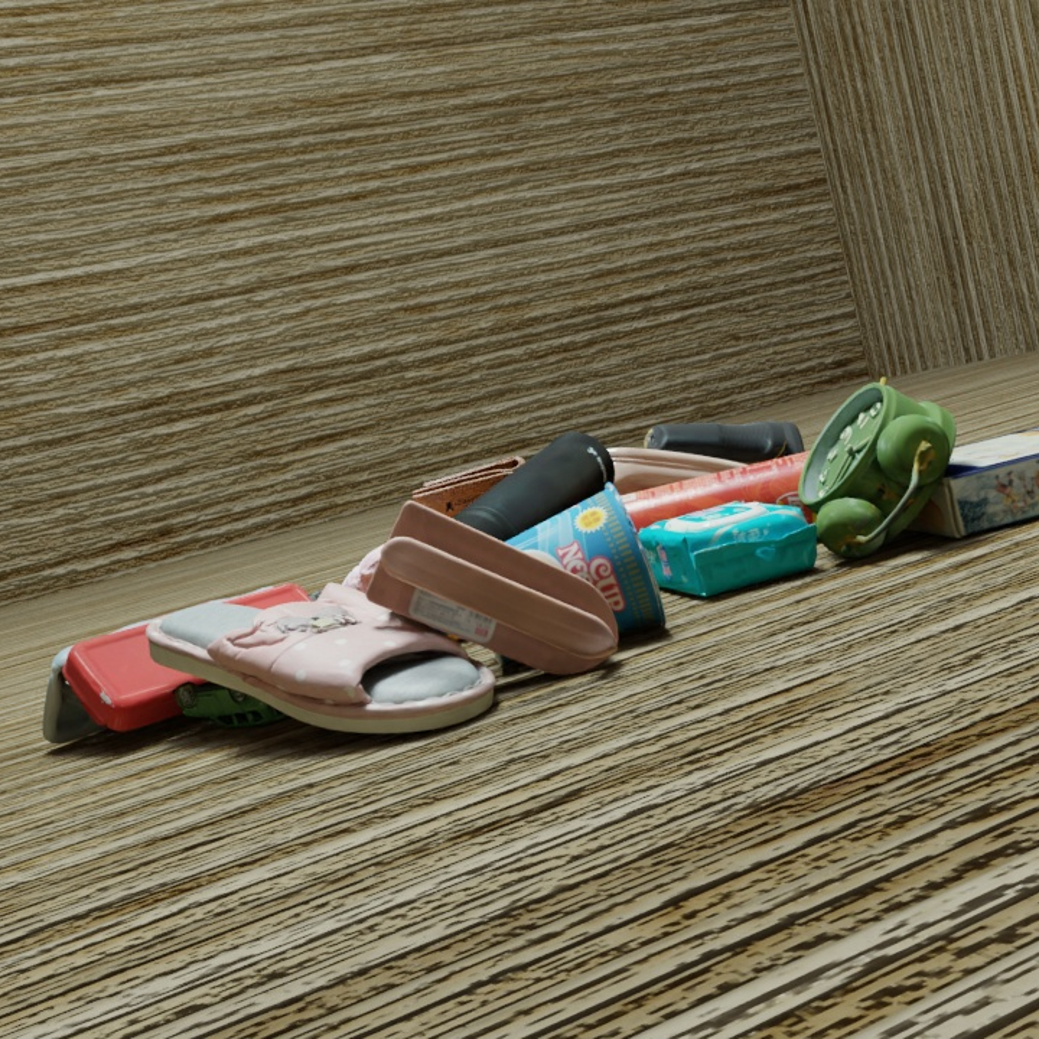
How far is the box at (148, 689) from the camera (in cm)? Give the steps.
Edge pixels: (49, 673), (309, 598)
Real size across the line of sight ≈ 19.5 cm
Size in pixels = √((309 - 49)² + (673 - 598)²) = 271 px
Focal length ≈ 1320 px
Distance = focal length · real size / size in pixels = 1320 · 19.5 / 271 = 95.0 cm
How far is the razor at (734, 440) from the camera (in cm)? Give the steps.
Edge pixels: (644, 442), (804, 443)
Real size across the line of sight ≈ 16.1 cm
Size in pixels = √((804 - 644)² + (443 - 442)²) = 160 px
Distance = focal length · real size / size in pixels = 1320 · 16.1 / 160 = 132.8 cm
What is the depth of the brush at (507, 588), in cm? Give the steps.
Edge pixels: (380, 551), (617, 646)
Real size across the line of sight ≈ 14.6 cm
Size in pixels = √((617 - 380)² + (646 - 551)²) = 255 px
Distance = focal length · real size / size in pixels = 1320 · 14.6 / 255 = 75.6 cm
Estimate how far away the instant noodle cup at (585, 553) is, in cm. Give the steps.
Edge pixels: (573, 504), (644, 634)
Real size across the line of sight ≈ 9.4 cm
Size in pixels = √((644 - 573)² + (634 - 504)²) = 148 px
Distance = focal length · real size / size in pixels = 1320 · 9.4 / 148 = 83.8 cm
